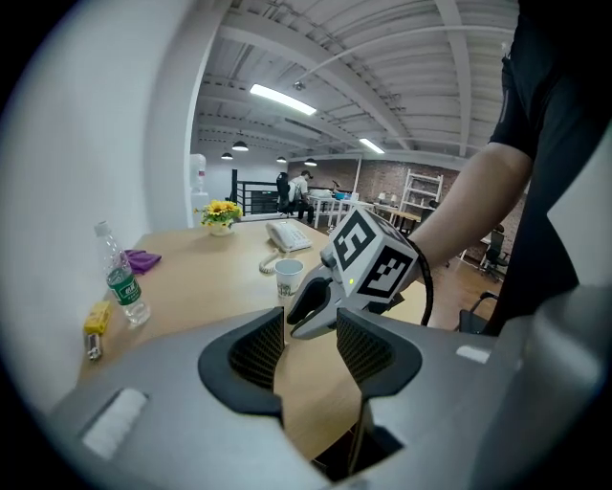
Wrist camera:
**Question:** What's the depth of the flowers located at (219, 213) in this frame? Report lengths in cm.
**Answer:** 60.5

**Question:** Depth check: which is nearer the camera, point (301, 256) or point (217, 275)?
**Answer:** point (217, 275)

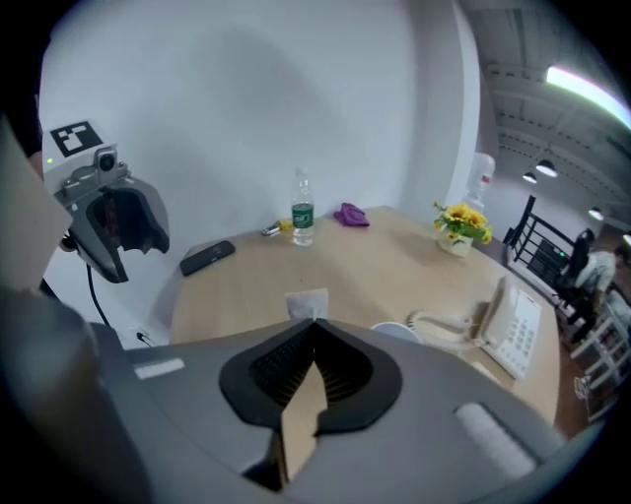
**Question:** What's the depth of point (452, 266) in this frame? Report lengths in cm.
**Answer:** 37.4

